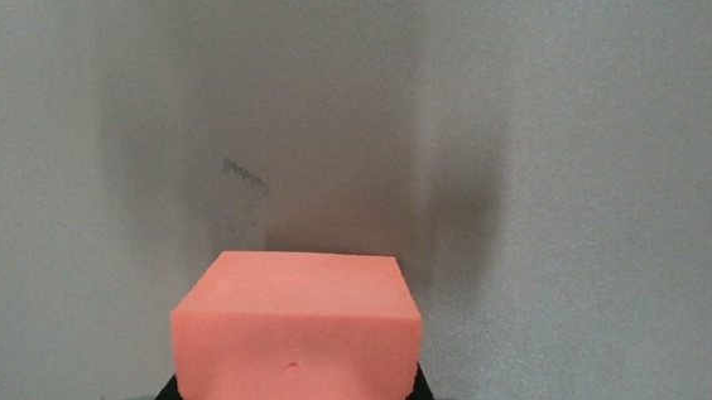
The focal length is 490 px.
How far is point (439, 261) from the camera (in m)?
0.174
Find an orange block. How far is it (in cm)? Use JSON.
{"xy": [297, 345], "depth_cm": 11.9}
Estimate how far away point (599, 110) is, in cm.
15.6
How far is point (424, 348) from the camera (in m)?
0.180
